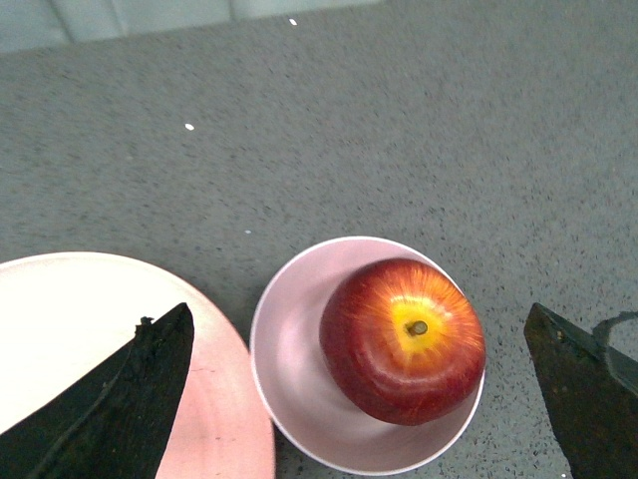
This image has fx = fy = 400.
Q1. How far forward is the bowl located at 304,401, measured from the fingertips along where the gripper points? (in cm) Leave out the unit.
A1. 6.8

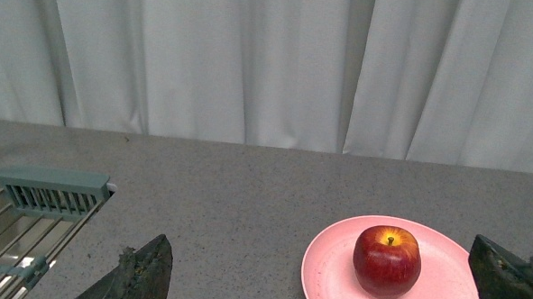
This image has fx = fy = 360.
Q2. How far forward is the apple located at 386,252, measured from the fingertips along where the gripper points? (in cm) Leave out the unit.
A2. 22.3

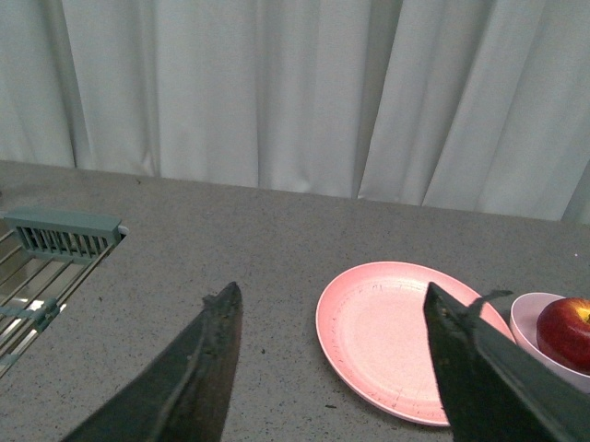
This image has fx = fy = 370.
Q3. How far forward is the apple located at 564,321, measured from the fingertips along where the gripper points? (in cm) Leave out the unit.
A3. 21.2

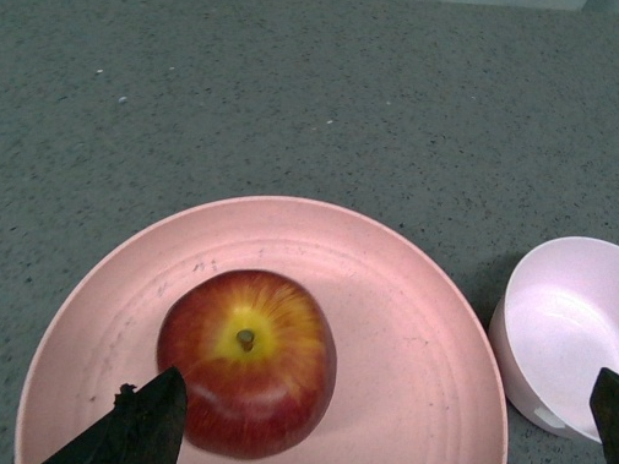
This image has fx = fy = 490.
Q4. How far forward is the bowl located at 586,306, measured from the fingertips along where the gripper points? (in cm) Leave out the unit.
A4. 18.7

